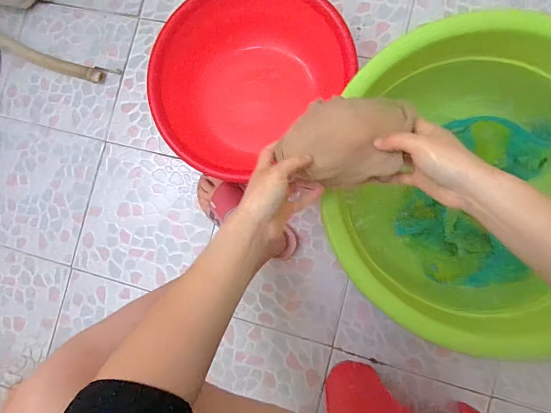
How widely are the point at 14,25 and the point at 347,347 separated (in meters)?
1.034

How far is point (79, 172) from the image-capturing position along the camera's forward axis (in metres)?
0.768

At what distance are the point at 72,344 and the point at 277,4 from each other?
0.599m

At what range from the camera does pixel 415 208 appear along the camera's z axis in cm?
58.9

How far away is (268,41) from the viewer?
64.8cm

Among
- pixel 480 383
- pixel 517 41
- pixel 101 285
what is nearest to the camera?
pixel 517 41

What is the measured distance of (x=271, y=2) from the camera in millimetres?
604

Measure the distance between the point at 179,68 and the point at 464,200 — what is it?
51.8 centimetres

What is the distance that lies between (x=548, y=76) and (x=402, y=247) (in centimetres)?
34.5

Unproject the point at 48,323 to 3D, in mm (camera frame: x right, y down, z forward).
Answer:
(-502, 258, 761)

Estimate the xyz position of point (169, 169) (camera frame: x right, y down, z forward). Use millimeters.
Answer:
(-235, -84, 751)

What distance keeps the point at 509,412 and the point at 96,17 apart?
1.179 m

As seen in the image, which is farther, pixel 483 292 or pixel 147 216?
pixel 147 216

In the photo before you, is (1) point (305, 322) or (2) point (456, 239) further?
(1) point (305, 322)

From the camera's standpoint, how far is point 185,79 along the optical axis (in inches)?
24.71

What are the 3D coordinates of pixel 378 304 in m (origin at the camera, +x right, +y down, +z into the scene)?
(0.150, 0.142, 0.521)

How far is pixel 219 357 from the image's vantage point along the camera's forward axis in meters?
0.706

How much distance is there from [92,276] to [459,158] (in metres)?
0.742

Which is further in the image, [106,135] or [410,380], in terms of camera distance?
[106,135]

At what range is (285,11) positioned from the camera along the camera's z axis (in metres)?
0.605

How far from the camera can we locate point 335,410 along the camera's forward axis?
0.612 m

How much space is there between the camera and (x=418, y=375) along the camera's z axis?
680 mm

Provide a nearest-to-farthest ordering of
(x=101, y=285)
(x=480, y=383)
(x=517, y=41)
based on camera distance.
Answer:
(x=517, y=41) → (x=480, y=383) → (x=101, y=285)
